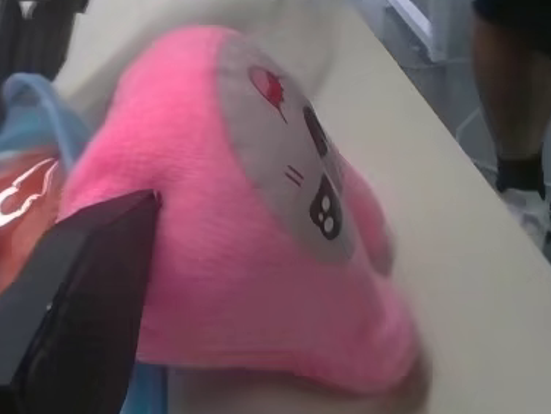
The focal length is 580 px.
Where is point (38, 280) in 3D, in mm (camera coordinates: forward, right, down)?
(69, -28, 9)

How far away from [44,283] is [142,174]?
38mm

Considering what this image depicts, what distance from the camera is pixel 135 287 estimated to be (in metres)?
0.089

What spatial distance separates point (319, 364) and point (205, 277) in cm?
3.7

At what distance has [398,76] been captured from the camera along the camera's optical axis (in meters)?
0.238

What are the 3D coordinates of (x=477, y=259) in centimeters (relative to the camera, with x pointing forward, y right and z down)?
(15.8, 5.6, 1.4)

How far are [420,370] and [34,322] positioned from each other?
0.097 metres

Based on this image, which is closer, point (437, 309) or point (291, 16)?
point (437, 309)

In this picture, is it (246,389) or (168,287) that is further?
(246,389)

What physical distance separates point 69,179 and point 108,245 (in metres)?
0.043

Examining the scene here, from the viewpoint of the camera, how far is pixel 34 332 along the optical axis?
6.2cm

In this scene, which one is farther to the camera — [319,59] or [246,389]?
[319,59]

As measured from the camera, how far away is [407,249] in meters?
0.165

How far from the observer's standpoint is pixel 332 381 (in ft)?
0.418

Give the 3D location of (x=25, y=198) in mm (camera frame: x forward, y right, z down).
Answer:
(168, -72, -3)

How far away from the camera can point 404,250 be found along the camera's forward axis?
0.165 meters

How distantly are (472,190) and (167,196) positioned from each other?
0.366ft

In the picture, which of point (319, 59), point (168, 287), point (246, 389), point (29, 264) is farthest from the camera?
point (319, 59)

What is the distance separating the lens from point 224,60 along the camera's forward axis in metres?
0.117

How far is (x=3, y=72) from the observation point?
218mm

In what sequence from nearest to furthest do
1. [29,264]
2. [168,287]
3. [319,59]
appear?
[29,264] < [168,287] < [319,59]

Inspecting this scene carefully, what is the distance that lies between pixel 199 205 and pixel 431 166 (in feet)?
0.371

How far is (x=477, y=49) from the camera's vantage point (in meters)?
0.840
